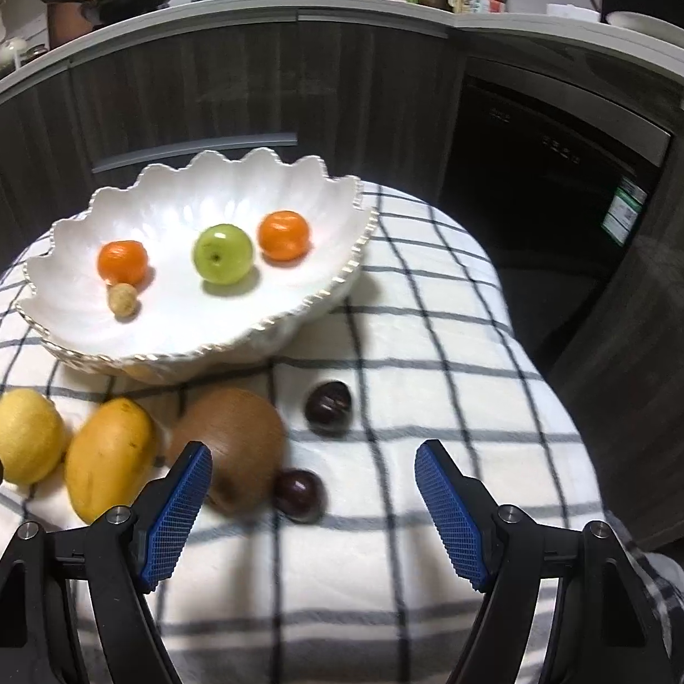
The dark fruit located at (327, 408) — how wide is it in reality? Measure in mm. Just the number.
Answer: 26
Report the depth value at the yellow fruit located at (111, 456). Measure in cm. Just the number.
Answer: 15.0
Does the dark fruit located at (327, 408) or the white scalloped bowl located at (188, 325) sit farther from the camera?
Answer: white scalloped bowl
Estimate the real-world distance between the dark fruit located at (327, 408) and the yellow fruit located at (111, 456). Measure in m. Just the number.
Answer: 0.120
